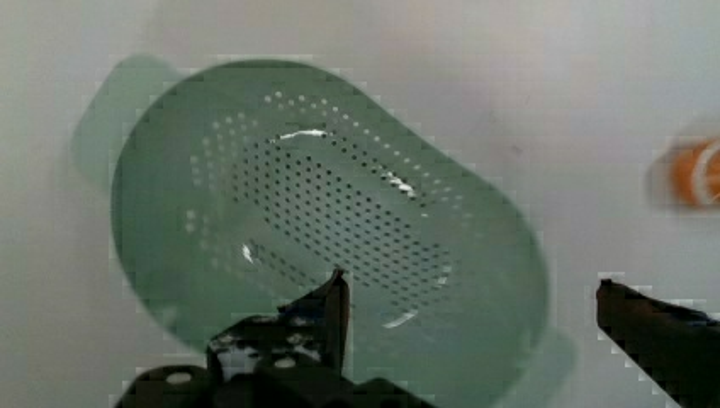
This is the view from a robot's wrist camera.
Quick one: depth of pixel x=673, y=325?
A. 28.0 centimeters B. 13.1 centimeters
B. 13.1 centimeters
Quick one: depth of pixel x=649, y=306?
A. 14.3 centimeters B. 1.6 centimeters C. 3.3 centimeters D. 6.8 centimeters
A. 14.3 centimeters
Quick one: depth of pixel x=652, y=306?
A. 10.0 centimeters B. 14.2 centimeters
B. 14.2 centimeters
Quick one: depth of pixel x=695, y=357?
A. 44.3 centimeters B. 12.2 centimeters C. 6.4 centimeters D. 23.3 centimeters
B. 12.2 centimeters
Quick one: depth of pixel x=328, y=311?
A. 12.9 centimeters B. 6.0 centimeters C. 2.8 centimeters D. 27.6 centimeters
A. 12.9 centimeters
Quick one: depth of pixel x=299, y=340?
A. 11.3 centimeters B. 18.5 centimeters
A. 11.3 centimeters
